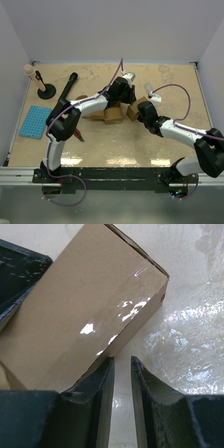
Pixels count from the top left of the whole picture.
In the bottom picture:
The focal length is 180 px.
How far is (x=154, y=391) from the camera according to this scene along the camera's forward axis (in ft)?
0.257

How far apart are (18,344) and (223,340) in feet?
0.596

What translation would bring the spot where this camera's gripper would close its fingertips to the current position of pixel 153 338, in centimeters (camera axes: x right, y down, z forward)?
(3.7, -1.8, 4.8)

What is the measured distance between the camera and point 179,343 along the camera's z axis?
18.9 centimetres

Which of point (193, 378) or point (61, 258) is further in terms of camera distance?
point (193, 378)

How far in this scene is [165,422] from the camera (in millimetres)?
36

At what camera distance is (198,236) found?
18.7cm

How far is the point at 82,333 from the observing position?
0.358 feet

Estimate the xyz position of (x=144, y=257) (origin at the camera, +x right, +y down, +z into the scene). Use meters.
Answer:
(0.018, -0.043, 0.099)

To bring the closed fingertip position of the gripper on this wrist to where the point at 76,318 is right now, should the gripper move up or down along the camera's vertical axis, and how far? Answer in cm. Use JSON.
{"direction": "up", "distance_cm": 3.0}

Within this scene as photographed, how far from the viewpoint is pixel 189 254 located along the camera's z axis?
0.619 feet

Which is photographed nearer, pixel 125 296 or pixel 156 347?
pixel 125 296

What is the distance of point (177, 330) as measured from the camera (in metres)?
0.190

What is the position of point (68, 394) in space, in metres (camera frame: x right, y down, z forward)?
(-0.018, 0.024, 0.075)

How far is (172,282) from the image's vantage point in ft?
0.632

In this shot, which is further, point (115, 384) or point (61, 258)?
point (115, 384)

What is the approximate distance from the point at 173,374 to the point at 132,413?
63mm

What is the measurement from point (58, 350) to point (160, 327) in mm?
119

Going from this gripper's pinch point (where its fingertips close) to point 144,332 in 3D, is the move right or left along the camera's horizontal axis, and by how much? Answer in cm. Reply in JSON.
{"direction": "right", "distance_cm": 2.8}

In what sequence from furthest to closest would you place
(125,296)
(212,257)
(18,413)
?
(212,257)
(125,296)
(18,413)

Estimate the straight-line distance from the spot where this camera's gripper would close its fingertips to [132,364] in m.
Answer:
0.026

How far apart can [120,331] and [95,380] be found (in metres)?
0.030

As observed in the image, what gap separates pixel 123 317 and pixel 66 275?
0.142ft

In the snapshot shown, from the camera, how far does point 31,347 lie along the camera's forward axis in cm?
11.8

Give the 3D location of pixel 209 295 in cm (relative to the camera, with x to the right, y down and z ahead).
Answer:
(10.0, -4.2, 18.3)

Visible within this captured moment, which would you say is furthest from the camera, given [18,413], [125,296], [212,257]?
[212,257]

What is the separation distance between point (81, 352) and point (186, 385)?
130 mm
